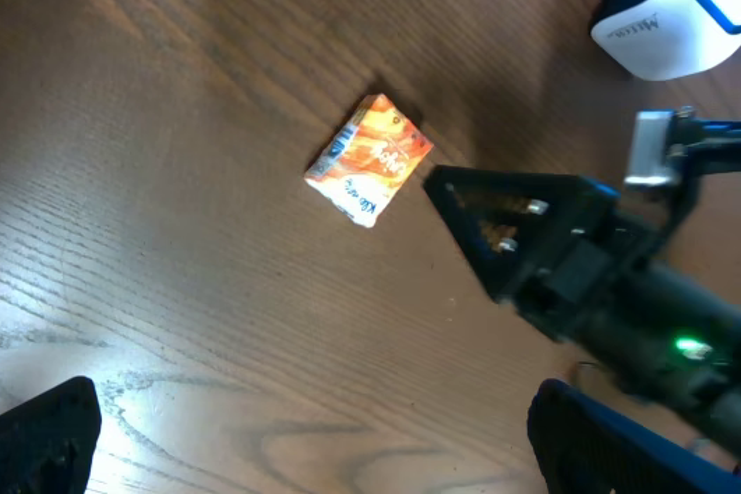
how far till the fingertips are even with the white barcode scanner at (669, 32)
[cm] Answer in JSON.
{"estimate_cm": 28.3}

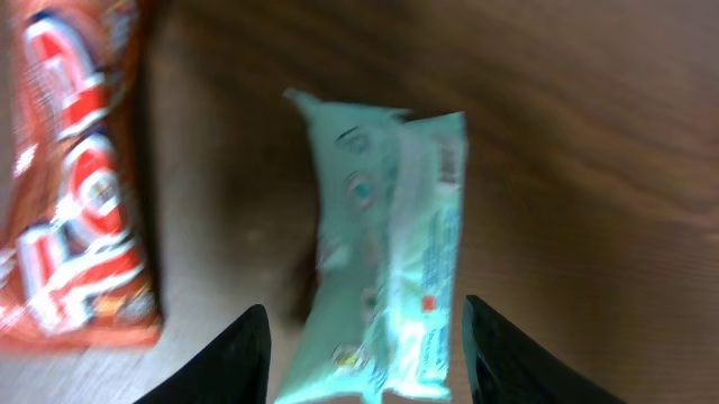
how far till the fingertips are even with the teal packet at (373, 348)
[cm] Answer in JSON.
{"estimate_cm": 1.7}

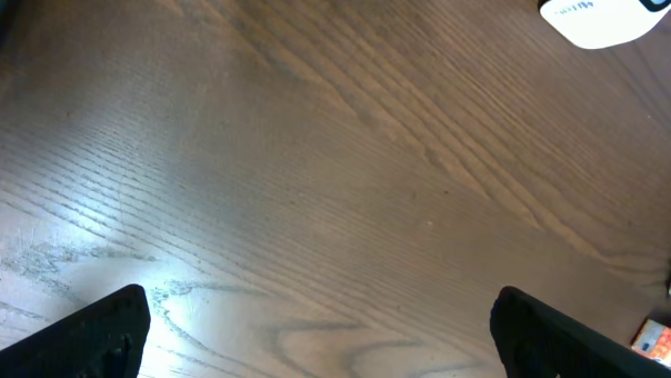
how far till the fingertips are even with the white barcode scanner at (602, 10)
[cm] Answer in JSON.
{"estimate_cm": 28.3}

